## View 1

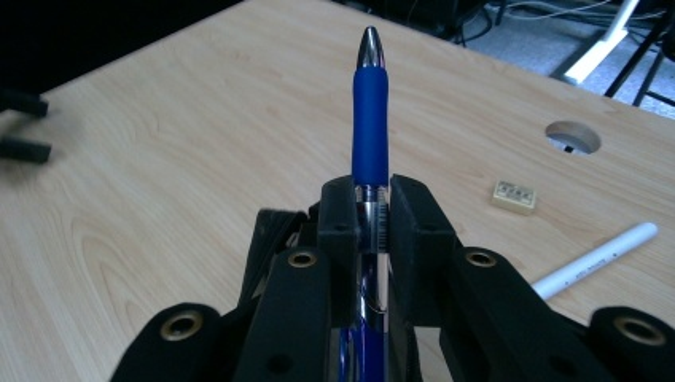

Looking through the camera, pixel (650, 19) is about 155cm away.
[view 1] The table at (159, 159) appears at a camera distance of 37cm.
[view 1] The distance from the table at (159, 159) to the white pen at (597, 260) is 40cm.
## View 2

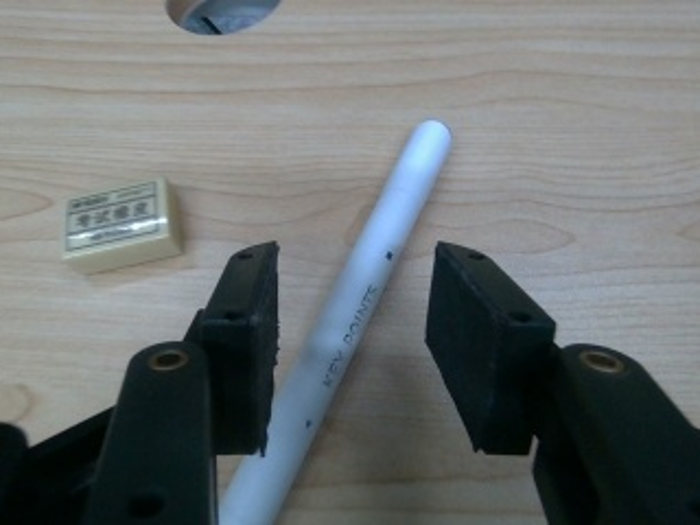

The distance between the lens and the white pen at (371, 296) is 12cm.
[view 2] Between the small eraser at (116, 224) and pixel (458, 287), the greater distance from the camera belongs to the small eraser at (116, 224).
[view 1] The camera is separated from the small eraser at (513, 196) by 29cm.
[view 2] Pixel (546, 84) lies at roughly 16cm from the camera.
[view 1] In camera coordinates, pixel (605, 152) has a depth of 33cm.
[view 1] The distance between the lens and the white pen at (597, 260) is 25cm.
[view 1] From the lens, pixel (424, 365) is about 22cm away.
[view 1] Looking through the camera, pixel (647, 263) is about 26cm away.
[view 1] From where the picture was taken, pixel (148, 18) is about 64cm away.
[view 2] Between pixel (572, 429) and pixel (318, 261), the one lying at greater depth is pixel (318, 261).
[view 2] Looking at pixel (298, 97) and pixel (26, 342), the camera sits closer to pixel (26, 342).
